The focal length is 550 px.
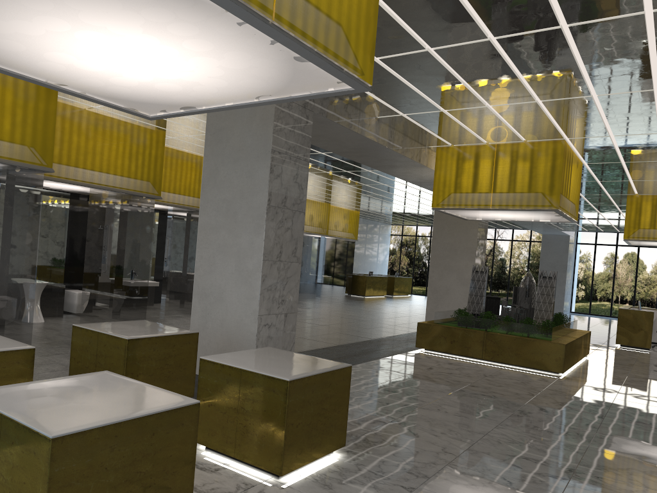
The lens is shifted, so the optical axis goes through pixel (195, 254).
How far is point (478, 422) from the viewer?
8998mm

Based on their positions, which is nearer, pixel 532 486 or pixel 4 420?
pixel 4 420

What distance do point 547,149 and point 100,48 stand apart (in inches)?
524

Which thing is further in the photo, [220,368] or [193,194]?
[193,194]

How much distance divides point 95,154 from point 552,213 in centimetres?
1212

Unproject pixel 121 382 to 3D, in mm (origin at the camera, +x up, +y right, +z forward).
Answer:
(-1215, -706, 5196)

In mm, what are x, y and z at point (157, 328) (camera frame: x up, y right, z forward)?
(-1175, -611, 8759)

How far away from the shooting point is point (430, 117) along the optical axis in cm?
1256

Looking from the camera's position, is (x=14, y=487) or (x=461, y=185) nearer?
(x=14, y=487)

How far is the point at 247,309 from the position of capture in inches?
396

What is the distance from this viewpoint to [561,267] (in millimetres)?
37269

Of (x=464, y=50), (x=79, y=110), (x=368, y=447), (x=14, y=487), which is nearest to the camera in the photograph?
(x=14, y=487)

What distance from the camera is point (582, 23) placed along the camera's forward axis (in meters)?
7.34

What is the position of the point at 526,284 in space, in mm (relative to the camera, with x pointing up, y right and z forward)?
(-973, 10792, 17861)

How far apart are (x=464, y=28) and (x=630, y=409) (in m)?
8.46

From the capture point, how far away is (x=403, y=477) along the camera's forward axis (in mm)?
6433

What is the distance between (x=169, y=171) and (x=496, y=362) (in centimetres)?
1153

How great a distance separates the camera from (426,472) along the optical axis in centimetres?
665

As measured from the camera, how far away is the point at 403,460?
6981 mm

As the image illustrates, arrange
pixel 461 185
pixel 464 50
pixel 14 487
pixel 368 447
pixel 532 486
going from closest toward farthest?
pixel 14 487 < pixel 532 486 < pixel 368 447 < pixel 464 50 < pixel 461 185

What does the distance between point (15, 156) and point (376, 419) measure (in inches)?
329

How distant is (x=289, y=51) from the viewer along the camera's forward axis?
176 inches

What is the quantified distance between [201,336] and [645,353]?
733 inches
